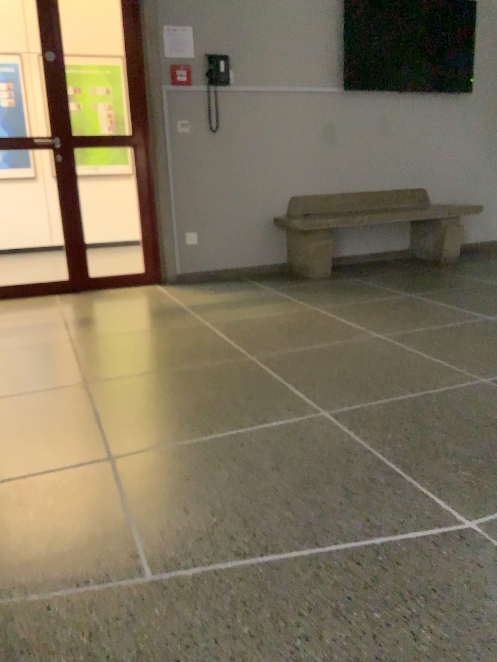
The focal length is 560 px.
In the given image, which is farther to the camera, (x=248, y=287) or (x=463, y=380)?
(x=248, y=287)

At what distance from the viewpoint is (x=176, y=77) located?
4.00m

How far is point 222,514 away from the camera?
135cm

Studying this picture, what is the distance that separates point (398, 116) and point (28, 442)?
4.13m

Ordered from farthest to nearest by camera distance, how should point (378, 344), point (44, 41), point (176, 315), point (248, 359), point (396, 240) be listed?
point (396, 240) > point (44, 41) > point (176, 315) > point (378, 344) > point (248, 359)

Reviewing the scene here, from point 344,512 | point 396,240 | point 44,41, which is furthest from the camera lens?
point 396,240

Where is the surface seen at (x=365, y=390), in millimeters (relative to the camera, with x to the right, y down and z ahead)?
(439, 250, 2080)

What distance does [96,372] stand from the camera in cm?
237

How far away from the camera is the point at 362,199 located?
15.1 ft

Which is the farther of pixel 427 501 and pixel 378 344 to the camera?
pixel 378 344

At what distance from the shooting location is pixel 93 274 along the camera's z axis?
4.28 m

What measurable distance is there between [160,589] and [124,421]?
83cm

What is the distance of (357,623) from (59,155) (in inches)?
145

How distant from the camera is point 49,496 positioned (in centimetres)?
145

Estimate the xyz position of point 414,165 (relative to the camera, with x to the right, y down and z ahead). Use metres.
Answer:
(1.44, -1.37, 4.80)

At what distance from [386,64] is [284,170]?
119 cm

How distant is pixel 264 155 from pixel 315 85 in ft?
2.26

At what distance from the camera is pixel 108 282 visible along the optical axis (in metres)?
4.31

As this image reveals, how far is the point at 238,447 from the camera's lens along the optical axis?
1.68 meters

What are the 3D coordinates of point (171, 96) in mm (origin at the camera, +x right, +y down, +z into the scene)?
(-553, -1649, 4020)

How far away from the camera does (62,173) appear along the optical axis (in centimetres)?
393

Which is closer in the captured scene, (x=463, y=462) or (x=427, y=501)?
(x=427, y=501)

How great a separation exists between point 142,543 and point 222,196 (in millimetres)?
3457
